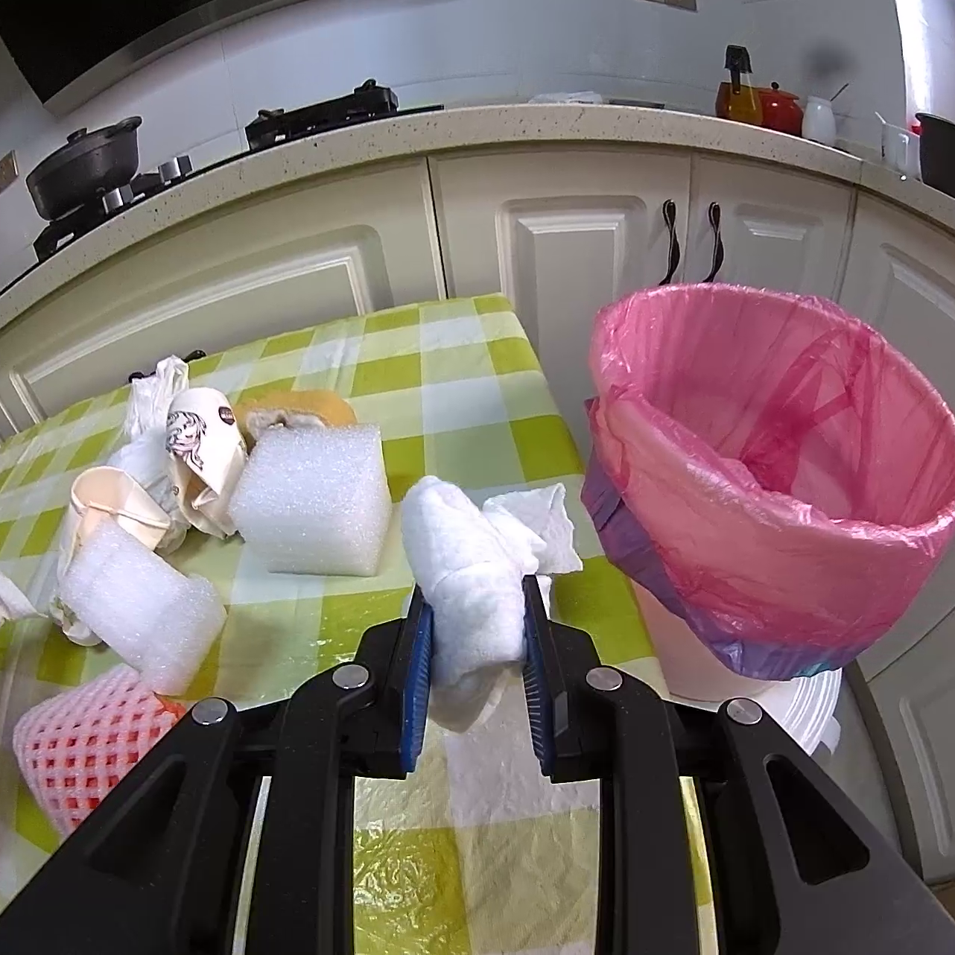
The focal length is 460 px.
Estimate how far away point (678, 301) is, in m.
0.280
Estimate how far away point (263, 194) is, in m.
0.362
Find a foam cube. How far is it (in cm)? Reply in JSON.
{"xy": [316, 501], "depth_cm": 19.6}
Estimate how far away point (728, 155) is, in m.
0.372
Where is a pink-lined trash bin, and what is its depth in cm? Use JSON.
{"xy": [792, 464], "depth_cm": 32.4}
